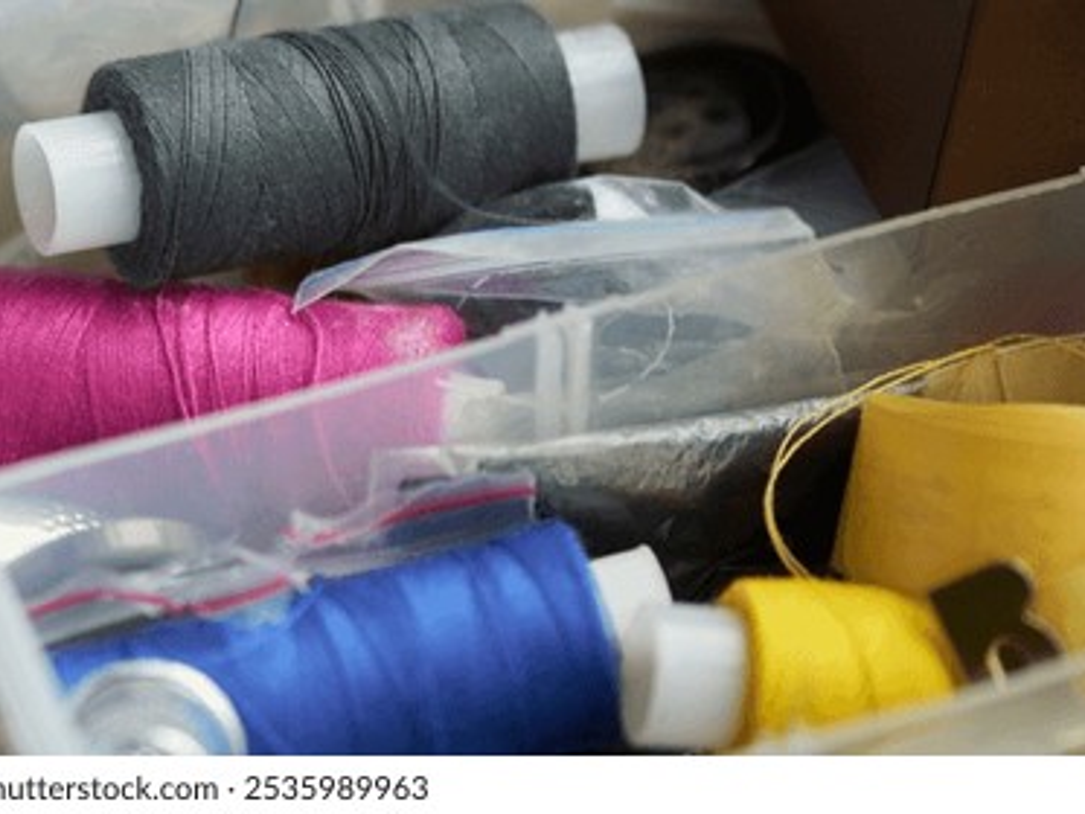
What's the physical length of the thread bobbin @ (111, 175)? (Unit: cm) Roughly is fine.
6 cm
